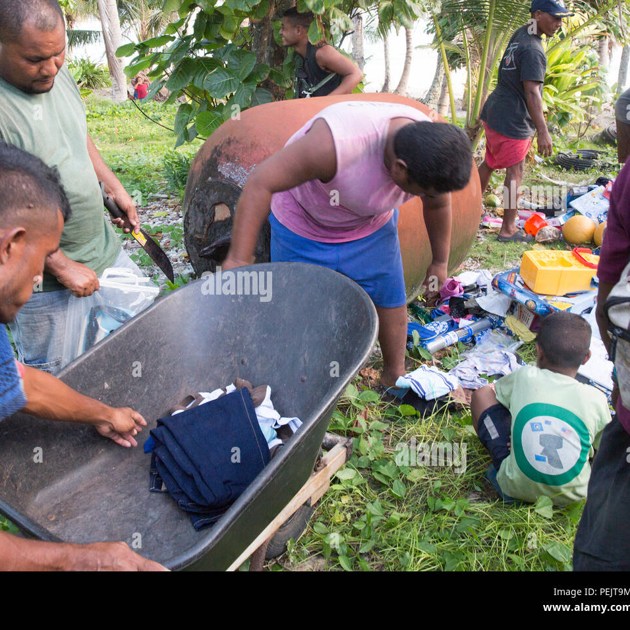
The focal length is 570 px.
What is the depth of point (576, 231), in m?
4.77
